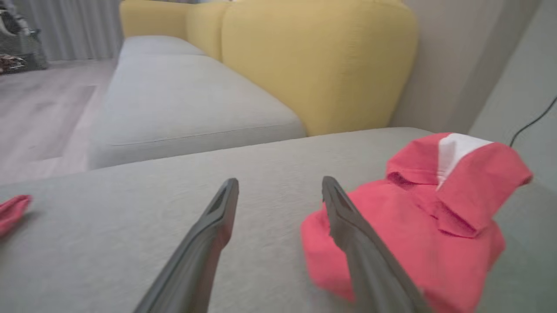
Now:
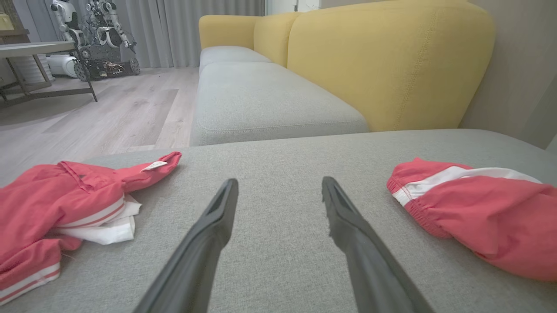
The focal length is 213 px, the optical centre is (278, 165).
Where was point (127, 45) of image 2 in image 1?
[28, 33]
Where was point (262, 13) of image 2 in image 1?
[194, 0]
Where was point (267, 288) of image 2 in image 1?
out of view
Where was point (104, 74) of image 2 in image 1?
[1, 68]
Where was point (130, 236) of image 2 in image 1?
out of view
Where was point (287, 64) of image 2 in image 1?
[222, 57]
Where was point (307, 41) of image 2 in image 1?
[239, 33]
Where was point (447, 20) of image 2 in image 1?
[373, 16]
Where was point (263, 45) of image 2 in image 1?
[196, 36]
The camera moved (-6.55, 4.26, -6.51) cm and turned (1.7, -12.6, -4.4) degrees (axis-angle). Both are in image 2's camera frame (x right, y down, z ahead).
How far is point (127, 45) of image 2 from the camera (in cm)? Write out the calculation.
Match in image 1: (28, 33)
Lens distortion: too large to triangulate
Estimated depth ≈ 260.1 cm
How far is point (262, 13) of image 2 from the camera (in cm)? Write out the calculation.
Match in image 1: (194, 0)
Lens distortion: too large to triangulate
Estimated depth ≈ 321.3 cm
